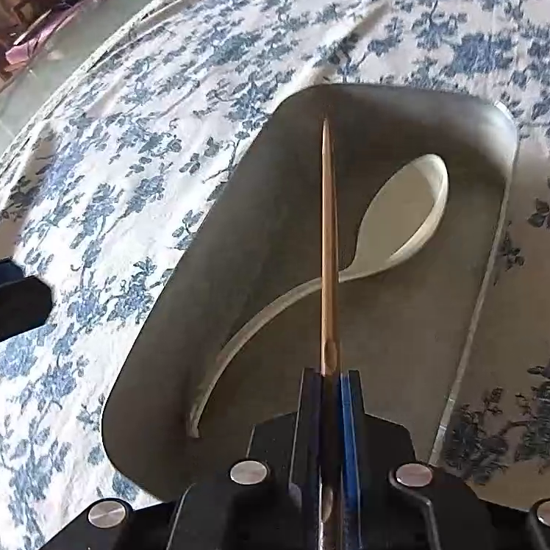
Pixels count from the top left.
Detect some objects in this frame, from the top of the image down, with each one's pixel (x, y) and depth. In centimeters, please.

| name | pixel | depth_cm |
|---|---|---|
| white plastic spoon | [403, 215] | 21.3 |
| gray metal tray | [408, 329] | 20.2 |

